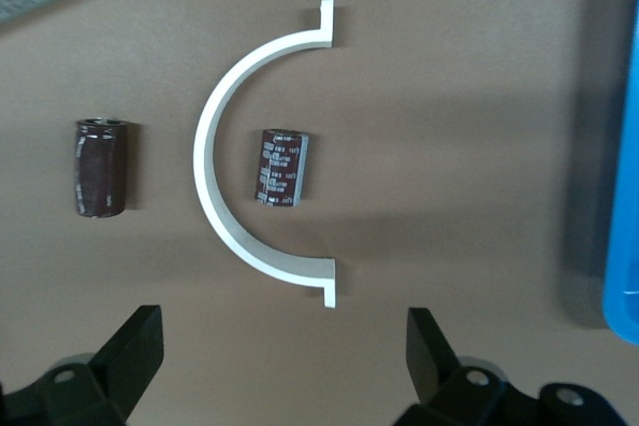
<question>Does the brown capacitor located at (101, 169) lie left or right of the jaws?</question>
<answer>Confirmed: left.</answer>
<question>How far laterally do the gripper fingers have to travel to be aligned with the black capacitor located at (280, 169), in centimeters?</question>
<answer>0.8 centimetres left, roughly.</answer>
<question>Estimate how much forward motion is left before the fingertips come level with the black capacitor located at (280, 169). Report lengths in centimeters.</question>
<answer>Approx. 10.2 centimetres.</answer>
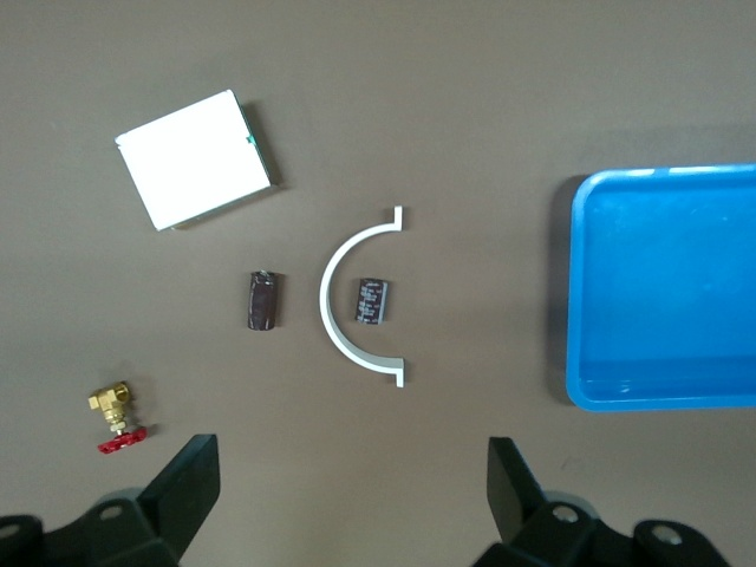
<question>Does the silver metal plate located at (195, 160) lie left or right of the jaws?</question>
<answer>Confirmed: left.</answer>
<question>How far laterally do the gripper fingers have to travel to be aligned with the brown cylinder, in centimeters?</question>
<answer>12.1 centimetres left, roughly.</answer>
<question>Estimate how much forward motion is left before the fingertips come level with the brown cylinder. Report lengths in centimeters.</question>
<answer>Approx. 33.5 centimetres.</answer>
